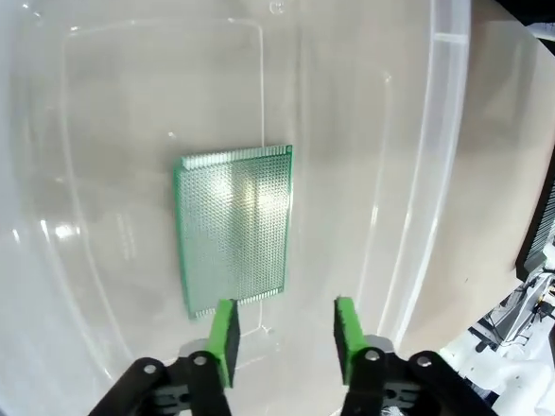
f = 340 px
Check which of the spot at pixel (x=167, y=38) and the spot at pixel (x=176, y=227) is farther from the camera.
the spot at pixel (x=176, y=227)

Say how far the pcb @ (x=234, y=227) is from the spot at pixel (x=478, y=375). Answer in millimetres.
917 millimetres

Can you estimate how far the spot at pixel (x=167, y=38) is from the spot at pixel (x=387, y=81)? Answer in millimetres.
167 millimetres

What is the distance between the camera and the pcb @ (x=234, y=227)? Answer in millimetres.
222 millimetres

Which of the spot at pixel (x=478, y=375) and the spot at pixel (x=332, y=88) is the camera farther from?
the spot at pixel (x=478, y=375)

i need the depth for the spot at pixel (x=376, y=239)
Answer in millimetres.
314 millimetres

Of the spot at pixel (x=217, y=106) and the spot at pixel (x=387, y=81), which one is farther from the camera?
the spot at pixel (x=387, y=81)

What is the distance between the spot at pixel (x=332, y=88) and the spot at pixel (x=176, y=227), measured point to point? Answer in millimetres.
137 millimetres

